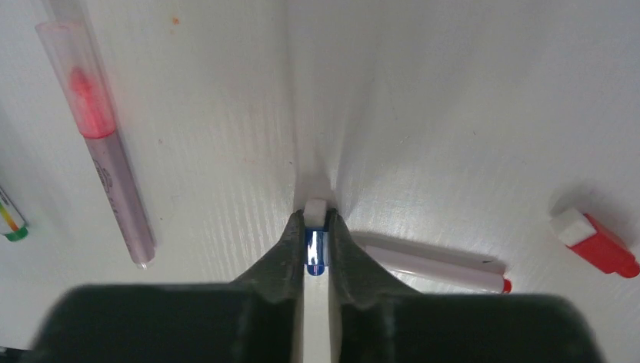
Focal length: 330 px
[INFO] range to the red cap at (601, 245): 12.6 cm
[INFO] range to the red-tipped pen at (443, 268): 16.1 cm
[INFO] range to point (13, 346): 28.6 cm
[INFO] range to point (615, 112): 10.6 cm
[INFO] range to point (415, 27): 9.9 cm
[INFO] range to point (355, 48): 10.5 cm
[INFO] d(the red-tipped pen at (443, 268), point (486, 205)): 4.3 cm
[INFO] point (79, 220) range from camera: 17.2 cm
